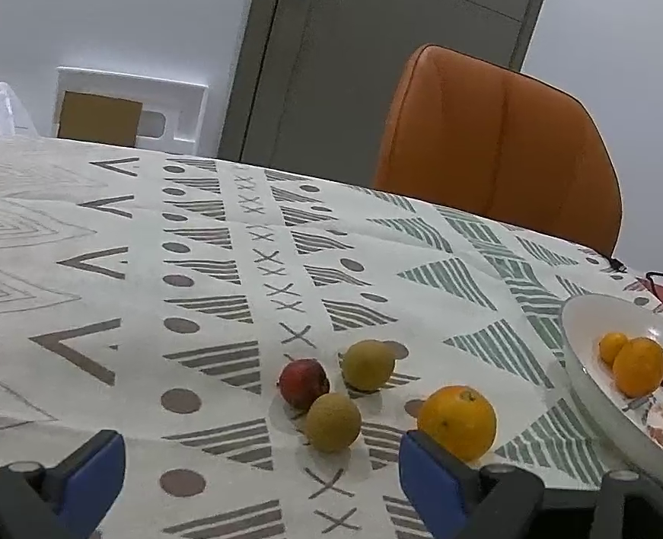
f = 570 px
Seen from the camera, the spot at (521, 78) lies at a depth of 35.1 in.
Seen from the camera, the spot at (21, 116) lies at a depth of 55.4 in.
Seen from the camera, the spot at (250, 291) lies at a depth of 13.3 in.
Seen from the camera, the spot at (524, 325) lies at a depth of 16.2 in.
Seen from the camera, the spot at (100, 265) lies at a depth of 12.6 in.
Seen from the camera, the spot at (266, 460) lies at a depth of 9.2 in.
